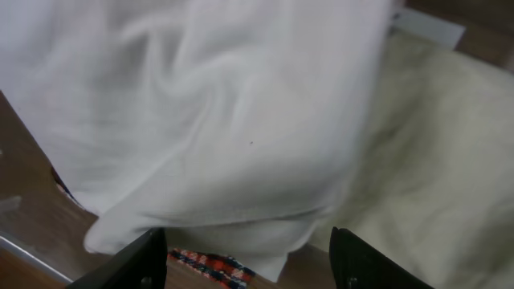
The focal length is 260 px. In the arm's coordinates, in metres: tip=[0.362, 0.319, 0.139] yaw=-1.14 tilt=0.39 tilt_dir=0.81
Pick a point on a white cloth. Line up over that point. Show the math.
White cloth: pixel (188, 100)
Spot straight below the gripper: (261, 218)
Error right in the picture ≈ -0.039 m
Error up in the picture ≈ 0.053 m
Picture right, in the arm's axes = (cos(yaw), sin(yaw)) = (cos(-1.14), sin(-1.14)) = (0.418, -0.909)
Picture up, in the arm's axes = (-sin(yaw), cos(yaw)) = (0.909, 0.418)
Move = error right * picture right + error up * picture up = -0.039 * (0.418, -0.909) + 0.053 * (0.909, 0.418) = (0.032, 0.058) m
Target = tip + move = (0.362, 0.319) + (0.032, 0.058) = (0.394, 0.377) m
Length of the move = sqrt(0.032^2 + 0.058^2) = 0.066 m
Lined up before the move (within 0.02 m)? 0.066 >= 0.02, so no
